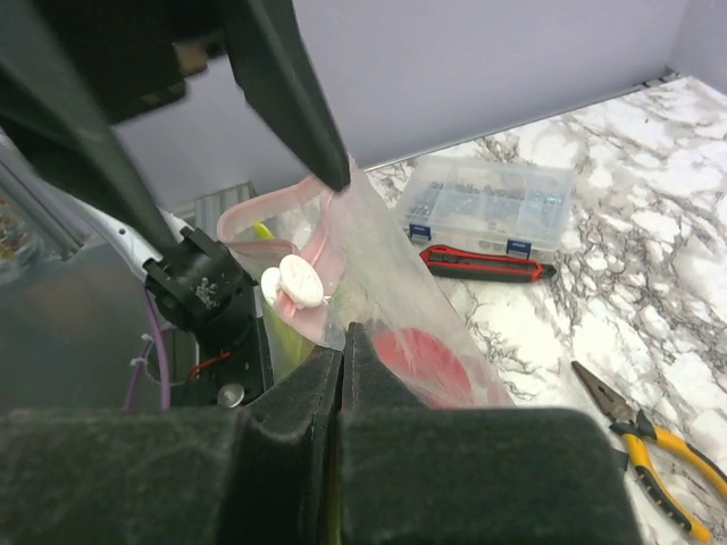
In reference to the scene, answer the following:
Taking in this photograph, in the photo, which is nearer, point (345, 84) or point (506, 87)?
point (345, 84)

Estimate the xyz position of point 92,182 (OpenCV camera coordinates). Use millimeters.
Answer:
(-70, -24, 113)

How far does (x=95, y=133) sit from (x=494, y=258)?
1.549ft

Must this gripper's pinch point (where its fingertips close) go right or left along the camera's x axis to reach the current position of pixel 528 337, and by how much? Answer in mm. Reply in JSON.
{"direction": "right", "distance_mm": 176}

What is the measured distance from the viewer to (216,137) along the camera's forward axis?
667 mm

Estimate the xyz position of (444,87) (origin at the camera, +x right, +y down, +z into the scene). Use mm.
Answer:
(122, -293, 696)

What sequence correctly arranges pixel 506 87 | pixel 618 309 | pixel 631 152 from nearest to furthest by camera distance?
pixel 618 309 → pixel 631 152 → pixel 506 87

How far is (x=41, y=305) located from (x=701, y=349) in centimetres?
81.6

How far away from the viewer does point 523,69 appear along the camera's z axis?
27.78 inches

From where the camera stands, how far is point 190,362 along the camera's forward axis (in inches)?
20.55

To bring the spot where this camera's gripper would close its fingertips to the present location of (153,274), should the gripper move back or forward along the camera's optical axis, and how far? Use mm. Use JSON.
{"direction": "forward", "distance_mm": 260}

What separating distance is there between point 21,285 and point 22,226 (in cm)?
8.9

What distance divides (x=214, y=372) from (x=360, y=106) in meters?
0.443

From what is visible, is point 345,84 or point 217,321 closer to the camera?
point 217,321

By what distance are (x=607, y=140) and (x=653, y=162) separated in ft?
0.248

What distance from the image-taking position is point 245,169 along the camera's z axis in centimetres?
71.8

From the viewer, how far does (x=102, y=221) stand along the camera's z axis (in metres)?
0.403

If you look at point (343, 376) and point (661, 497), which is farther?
point (661, 497)

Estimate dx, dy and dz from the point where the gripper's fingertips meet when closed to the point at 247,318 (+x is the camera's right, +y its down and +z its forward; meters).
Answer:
(-0.132, 0.031, 0.367)

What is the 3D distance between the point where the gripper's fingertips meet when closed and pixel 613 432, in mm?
349

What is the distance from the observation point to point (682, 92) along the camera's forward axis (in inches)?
27.20

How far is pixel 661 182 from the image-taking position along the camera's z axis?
0.576m

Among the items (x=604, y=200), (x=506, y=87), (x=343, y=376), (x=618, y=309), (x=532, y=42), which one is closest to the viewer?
(x=343, y=376)

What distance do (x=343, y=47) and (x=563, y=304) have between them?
0.445m

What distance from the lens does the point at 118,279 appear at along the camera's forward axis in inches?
25.05

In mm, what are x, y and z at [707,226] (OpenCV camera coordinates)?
(401, -57, 519)

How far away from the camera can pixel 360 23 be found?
1.958ft
